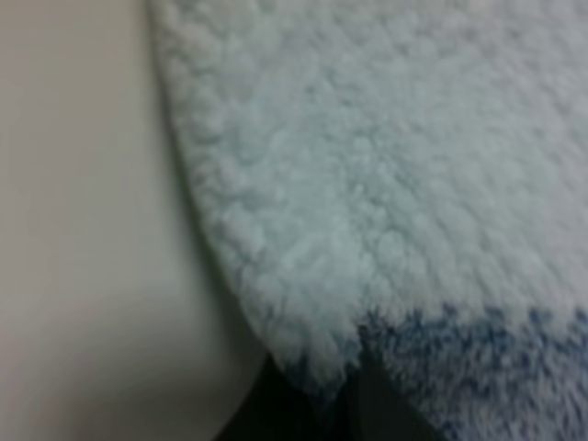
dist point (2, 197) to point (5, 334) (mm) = 28
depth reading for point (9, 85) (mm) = 101
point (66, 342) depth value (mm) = 115
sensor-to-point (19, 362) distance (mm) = 115
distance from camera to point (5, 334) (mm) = 113
